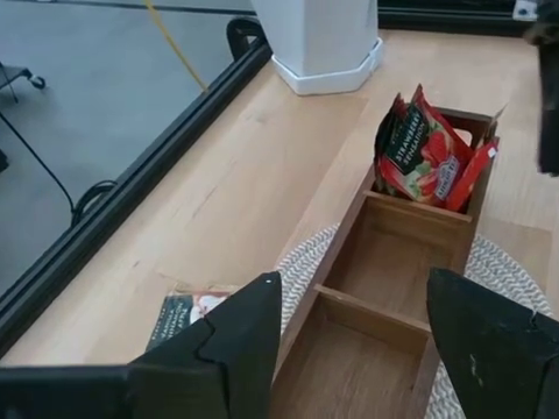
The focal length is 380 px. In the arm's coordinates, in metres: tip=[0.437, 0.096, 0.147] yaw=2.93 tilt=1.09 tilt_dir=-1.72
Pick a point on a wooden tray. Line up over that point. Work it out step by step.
Wooden tray: at (358, 360)
Going straight down, the gripper lands at: (365, 416)
Gap right in the image ≈ -0.002 m
Gap up in the image ≈ 0.030 m
Image right, in the arm's axes = (cos(yaw), sin(yaw)) = (cos(2.93), sin(2.93)) = (-0.978, 0.210)
Image up, in the arm's axes = (-sin(yaw), cos(yaw)) = (-0.210, -0.978)
Move = gap right * image right + gap up * image up = -0.002 * (-0.978, 0.210) + 0.030 * (-0.210, -0.978) = (-0.004, -0.030) m
Target = tip + move = (0.437, 0.096) + (-0.004, -0.030) = (0.433, 0.066) m
Distance to move = sqrt((-0.004)^2 + (-0.030)^2) = 0.030 m
Lined up before the move (within 0.02 m)? 0.030 >= 0.02, so no
